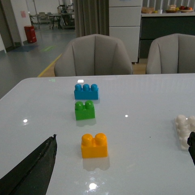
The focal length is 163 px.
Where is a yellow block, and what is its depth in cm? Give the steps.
Location: (94, 145)
Opposite edges: (81, 146), (107, 144)
Apparent size = √((107 - 81)² + (146 - 144)²) = 26 px
Actual size ≈ 6.3 cm
Distance from the camera = focal length × actual size / apparent size = 163 × 6.3 / 26 = 39.5 cm
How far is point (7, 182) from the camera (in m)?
0.064
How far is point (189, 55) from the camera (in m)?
1.008
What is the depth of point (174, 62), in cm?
103.0
